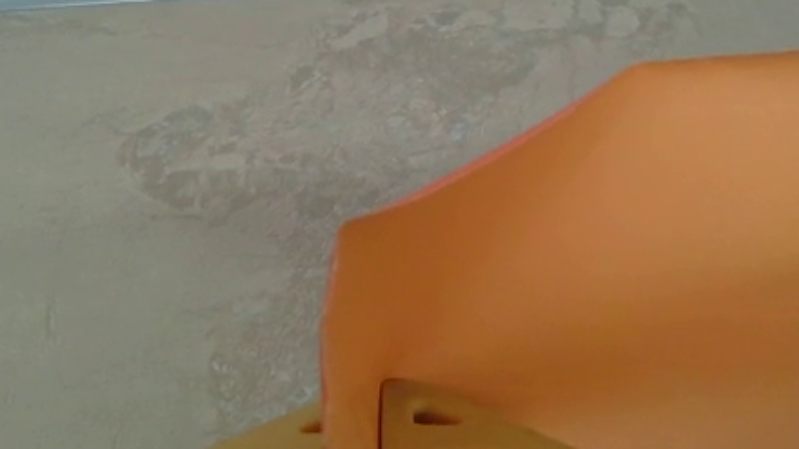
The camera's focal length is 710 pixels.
Does reaching the orange paper seen at (x=794, y=284) mean moving the hand left or right?
Right
Tell me the distance from the viewpoint to the orange paper seen at (x=794, y=284).
About 13.1cm
